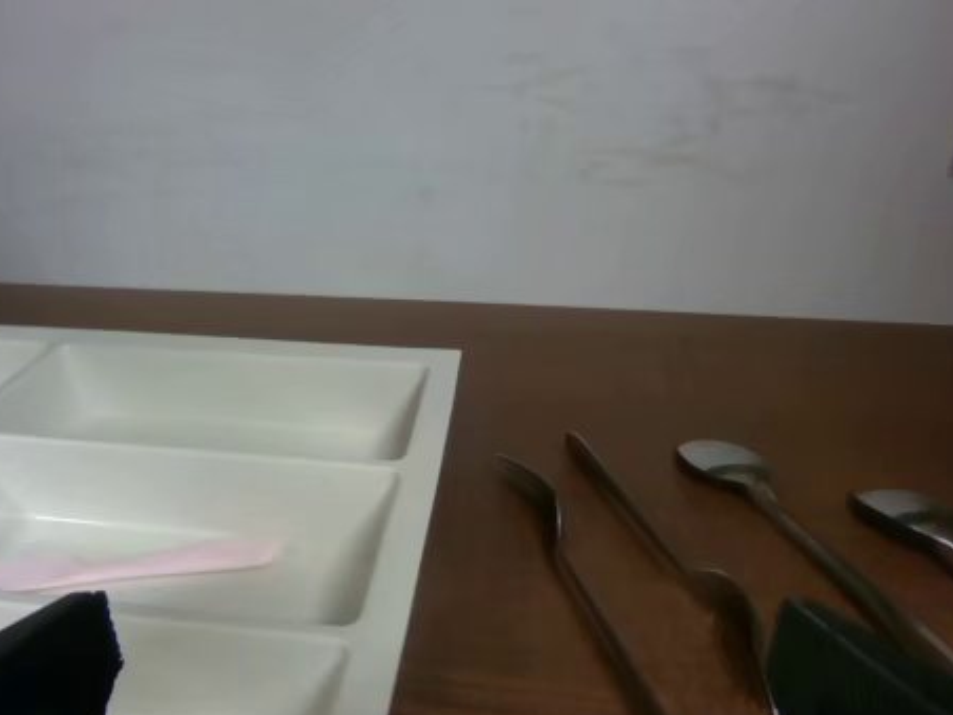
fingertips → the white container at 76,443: 31.2 centimetres
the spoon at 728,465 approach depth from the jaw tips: 27.4 centimetres
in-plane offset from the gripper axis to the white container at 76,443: left 18.4 centimetres, down 10.4 centimetres
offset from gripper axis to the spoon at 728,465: right 17.1 centimetres, down 14.3 centimetres
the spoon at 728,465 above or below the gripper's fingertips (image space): above
